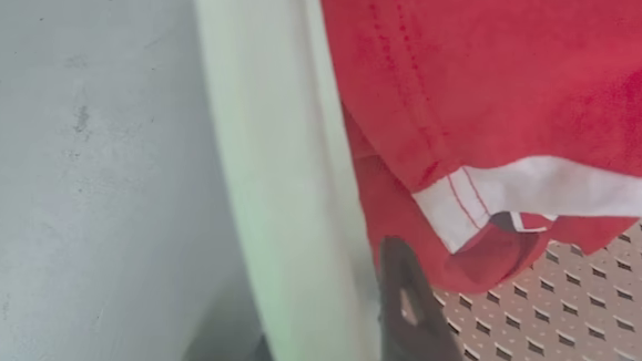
<question>Depth estimate for pixel column 78, row 41, please. In centimetres, please. Number only.</question>
<answer>41.4</answer>
<question>Depth estimate for pixel column 231, row 360, please. In centimetres, please. Number only.</question>
<answer>49.1</answer>
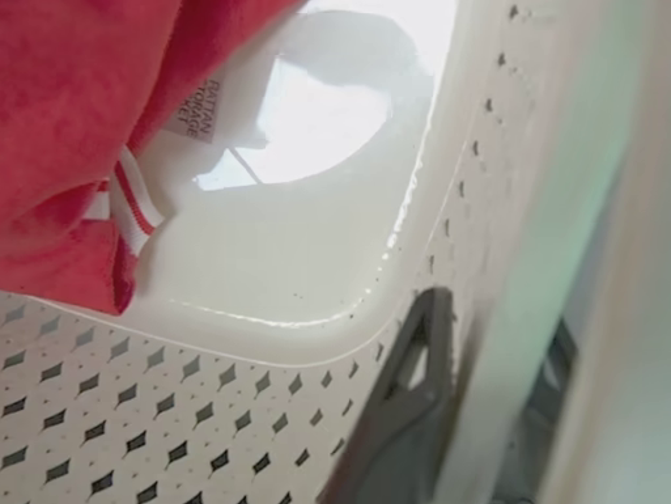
<question>Depth estimate for pixel column 360, row 189, please. In centimetres, please. Number only.</question>
<answer>24.3</answer>
<question>Depth estimate for pixel column 285, row 293, please. In centimetres, please. Number only.</question>
<answer>26.1</answer>
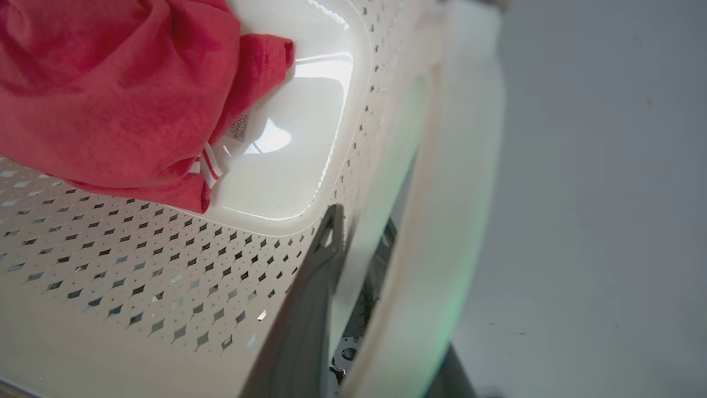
<question>Depth estimate for pixel column 569, row 182, please. In centimetres, please. Number only.</question>
<answer>44.0</answer>
<question>Depth estimate for pixel column 540, row 267, please. In centimetres, please. Number only.</question>
<answer>48.5</answer>
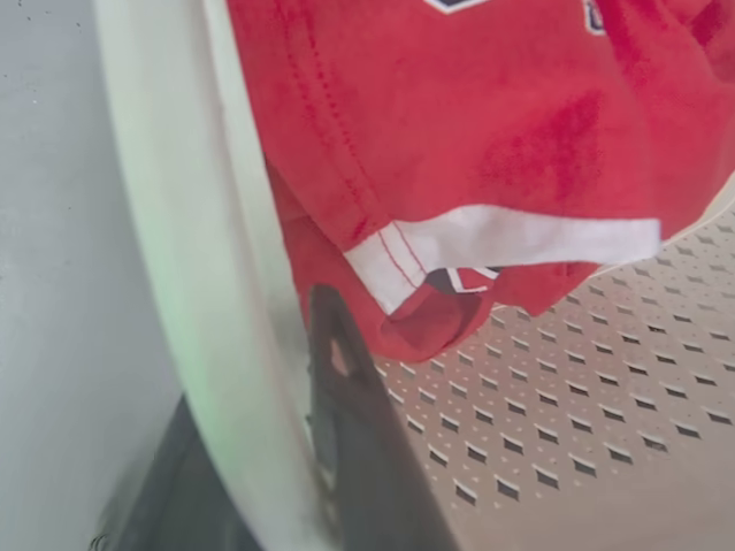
<question>Depth estimate for pixel column 102, row 397, please. In centimetres, please. Number only.</question>
<answer>40.8</answer>
<question>Depth estimate for pixel column 47, row 45, please. In centimetres, please. Number only.</question>
<answer>34.9</answer>
